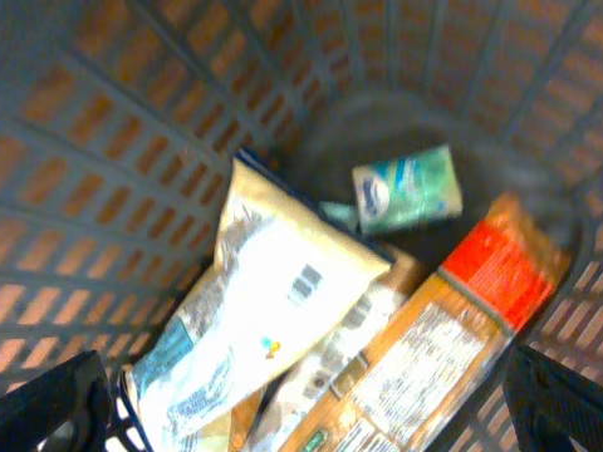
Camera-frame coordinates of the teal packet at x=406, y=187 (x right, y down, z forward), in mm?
(73, -29, 304)
